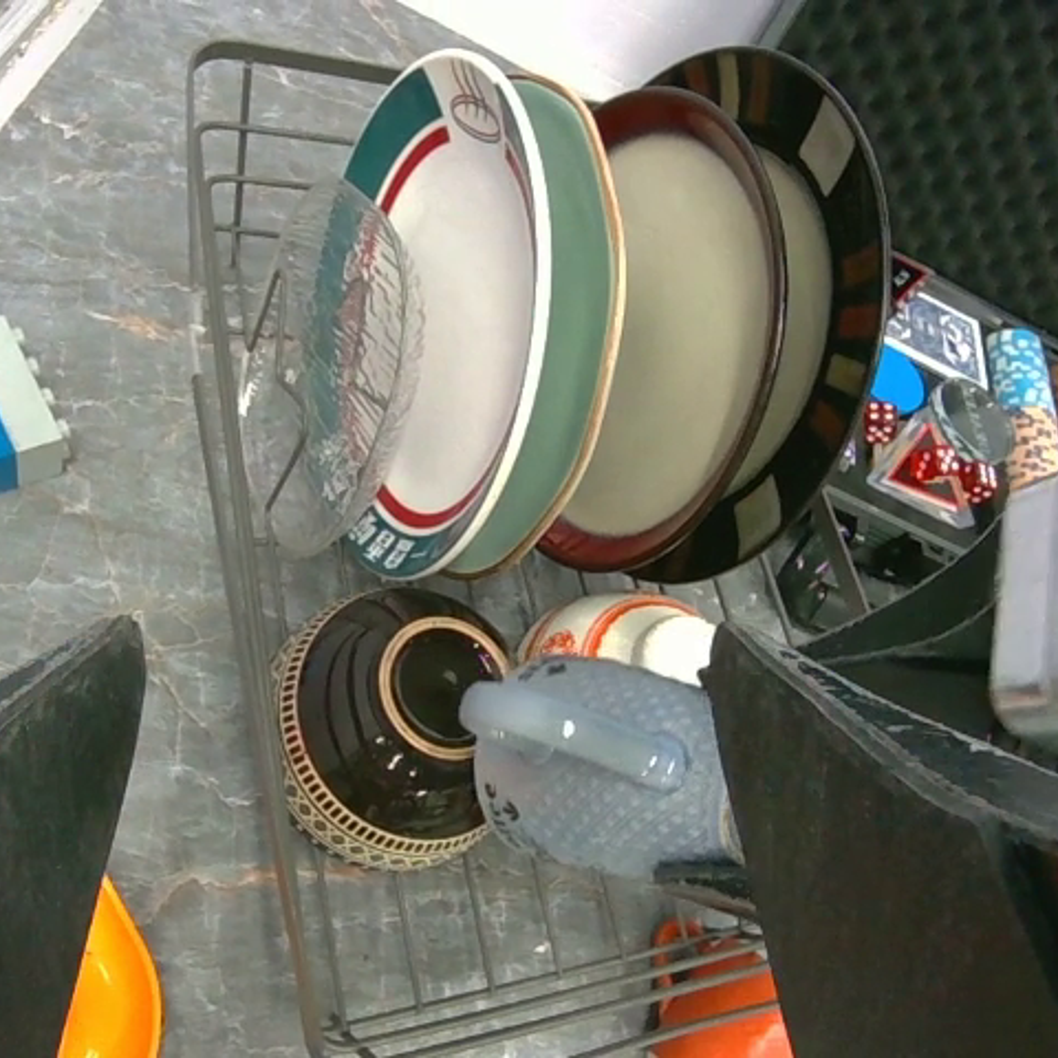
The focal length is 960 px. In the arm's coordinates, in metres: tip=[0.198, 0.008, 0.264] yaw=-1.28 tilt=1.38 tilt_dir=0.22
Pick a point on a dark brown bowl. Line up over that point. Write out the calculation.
Dark brown bowl: at (380, 662)
Where the gripper would land: (207, 877)
Error right in the picture ≈ 0.041 m
Error up in the picture ≈ 0.062 m
Picture right, in the arm's axes = (cos(yaw), sin(yaw)) = (cos(-1.28), sin(-1.28)) = (0.287, -0.958)
Picture up, in the arm's axes = (-sin(yaw), cos(yaw)) = (0.958, 0.287)
Move = error right × picture right + error up × picture up = 0.041 × (0.287, -0.958) + 0.062 × (0.958, 0.287) = (0.071, -0.021) m
Goal = tip + move = (0.198, 0.008) + (0.071, -0.021) = (0.269, -0.013) m
Distance to move = √(0.071² + (-0.021)²) = 0.074 m
Already lined up (within 0.02 m)? 0.074 ≥ 0.02, so no
